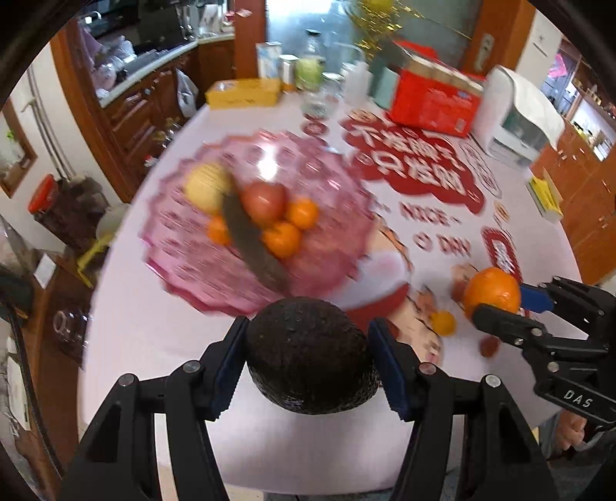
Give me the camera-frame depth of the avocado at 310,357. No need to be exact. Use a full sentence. The depth of the avocado at 310,357 is 9 centimetres.
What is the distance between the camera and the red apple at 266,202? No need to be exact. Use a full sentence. Along the camera's viewing axis, the red apple at 266,202 is 27 centimetres out.
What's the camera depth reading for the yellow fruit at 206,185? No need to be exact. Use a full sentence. The picture puts the yellow fruit at 206,185 at a depth of 24 centimetres.
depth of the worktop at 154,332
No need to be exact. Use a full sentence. The worktop at 154,332 has a depth from the camera of 24 centimetres.
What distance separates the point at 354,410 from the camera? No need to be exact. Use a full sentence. Seen from the camera, the point at 354,410 lies at a depth of 22 centimetres.
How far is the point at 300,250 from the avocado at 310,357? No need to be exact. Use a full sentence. The Euclidean distance from the point at 300,250 to the avocado at 310,357 measures 20 centimetres.
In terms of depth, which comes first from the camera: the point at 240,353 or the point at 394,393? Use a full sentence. Weighing the point at 240,353 against the point at 394,393 for camera distance, the nearer is the point at 394,393.
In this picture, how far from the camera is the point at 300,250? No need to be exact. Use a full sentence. The point at 300,250 appears at a camera distance of 28 centimetres.
